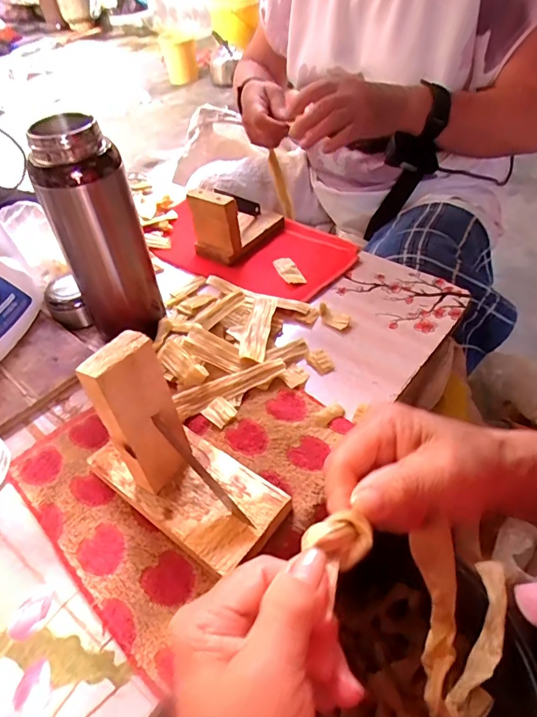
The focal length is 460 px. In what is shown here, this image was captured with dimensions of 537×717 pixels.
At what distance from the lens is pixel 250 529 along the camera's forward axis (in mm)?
315

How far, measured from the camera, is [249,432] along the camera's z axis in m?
0.394

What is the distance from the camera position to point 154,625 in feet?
0.970

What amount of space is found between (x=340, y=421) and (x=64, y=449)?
0.767 feet

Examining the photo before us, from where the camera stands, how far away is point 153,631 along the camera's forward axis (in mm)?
293

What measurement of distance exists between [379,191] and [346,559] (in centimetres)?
65.7

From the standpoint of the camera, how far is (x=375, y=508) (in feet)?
0.749

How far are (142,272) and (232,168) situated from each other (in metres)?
0.414

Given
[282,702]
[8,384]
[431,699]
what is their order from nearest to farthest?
[282,702] < [431,699] < [8,384]

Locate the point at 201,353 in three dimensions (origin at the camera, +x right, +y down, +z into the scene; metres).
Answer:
(-0.061, -0.005, 0.427)

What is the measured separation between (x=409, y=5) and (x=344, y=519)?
2.276 ft

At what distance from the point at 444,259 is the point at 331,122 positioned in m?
0.213

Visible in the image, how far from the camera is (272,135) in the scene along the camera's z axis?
0.618 m

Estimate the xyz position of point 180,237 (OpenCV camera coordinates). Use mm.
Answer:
(-114, -157, 602)

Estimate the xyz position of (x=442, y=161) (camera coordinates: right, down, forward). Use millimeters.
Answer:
(247, -279, 656)

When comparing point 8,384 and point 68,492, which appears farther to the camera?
point 8,384

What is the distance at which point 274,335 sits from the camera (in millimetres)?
470

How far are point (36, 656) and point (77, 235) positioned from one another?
31.2cm

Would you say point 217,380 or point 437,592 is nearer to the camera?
point 437,592

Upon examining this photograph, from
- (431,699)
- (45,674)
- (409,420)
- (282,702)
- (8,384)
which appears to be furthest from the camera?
(8,384)

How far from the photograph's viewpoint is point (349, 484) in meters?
0.244

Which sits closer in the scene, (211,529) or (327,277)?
(211,529)

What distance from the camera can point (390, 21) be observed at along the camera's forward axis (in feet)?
2.086
